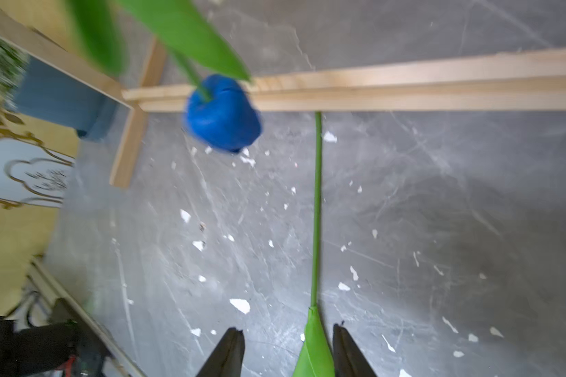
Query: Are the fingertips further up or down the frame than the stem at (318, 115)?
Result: down
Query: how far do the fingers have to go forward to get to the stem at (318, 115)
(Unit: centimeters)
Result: 19.0
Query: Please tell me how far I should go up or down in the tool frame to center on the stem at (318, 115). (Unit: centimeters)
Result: up 6.0
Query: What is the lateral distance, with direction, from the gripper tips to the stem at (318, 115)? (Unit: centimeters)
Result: right 3.6
